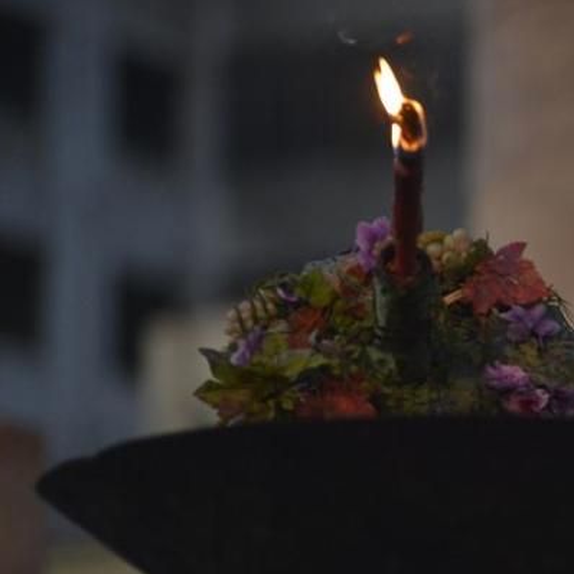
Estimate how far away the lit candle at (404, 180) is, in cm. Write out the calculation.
Endpoints: (385, 57), (409, 278)
Physical size ~ 22.7 cm
Apparent size = sqrt((409 - 385)**2 + (278 - 57)**2) = 222 px
Focal length ~ 5590 px
Distance = focal length * physical size / apparent size = 5590 * 22.7 / 222 = 571.6 cm
